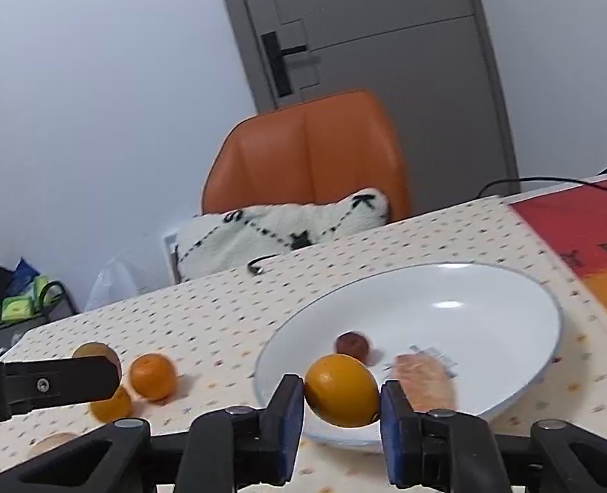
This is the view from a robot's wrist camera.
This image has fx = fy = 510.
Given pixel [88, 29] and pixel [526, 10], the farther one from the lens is pixel [88, 29].
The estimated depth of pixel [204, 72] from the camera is 1.78 m.
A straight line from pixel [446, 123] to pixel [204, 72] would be 0.92 m long.
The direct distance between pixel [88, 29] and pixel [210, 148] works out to 0.69 m.
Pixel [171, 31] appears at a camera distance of 1.73 m.
